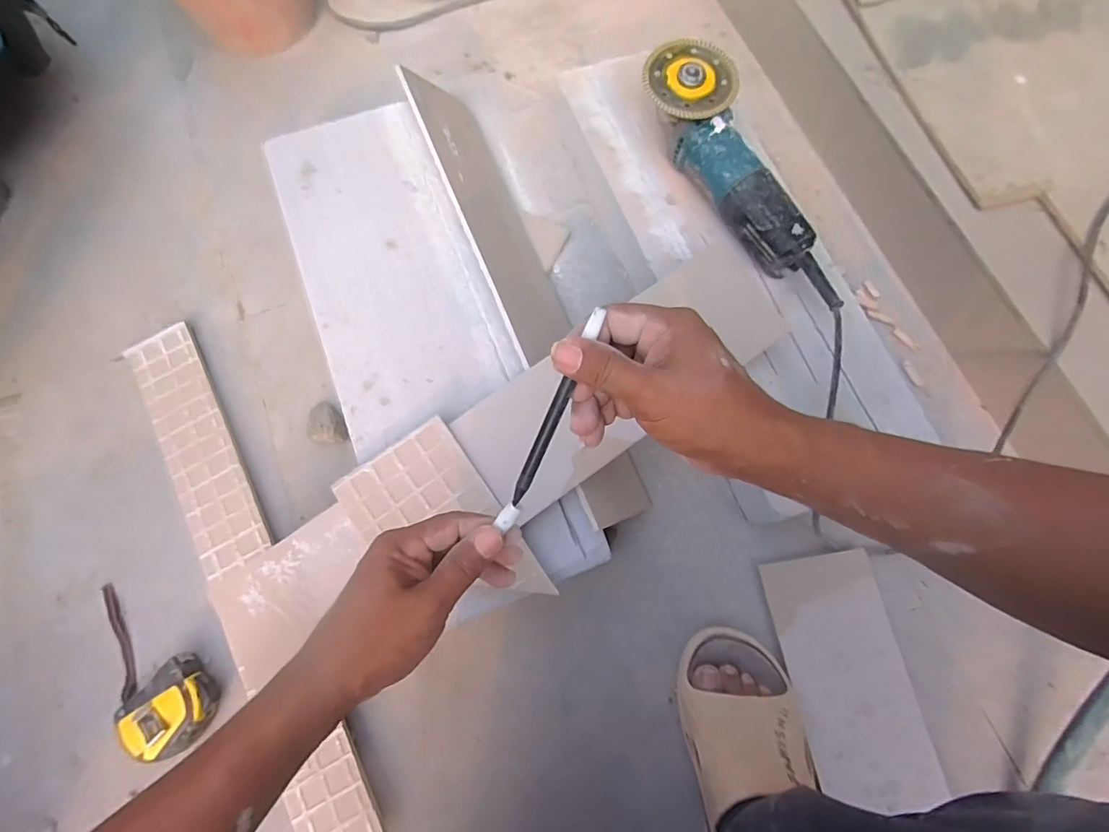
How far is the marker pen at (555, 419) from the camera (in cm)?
30.8
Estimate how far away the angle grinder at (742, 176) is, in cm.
54.3
